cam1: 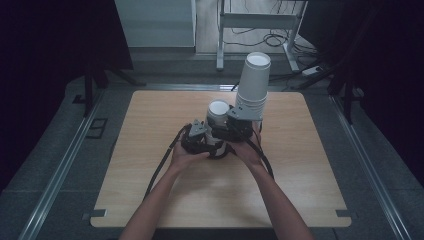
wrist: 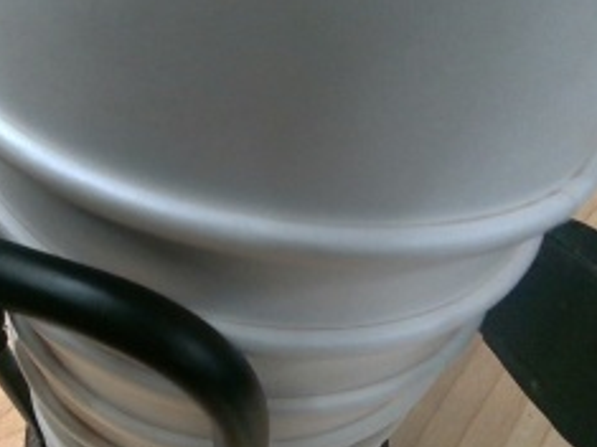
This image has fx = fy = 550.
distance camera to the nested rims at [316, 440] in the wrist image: 80 mm
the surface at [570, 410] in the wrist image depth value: 83 mm
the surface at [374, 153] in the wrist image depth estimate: 48 mm
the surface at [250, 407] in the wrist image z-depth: 55 mm
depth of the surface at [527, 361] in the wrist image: 89 mm
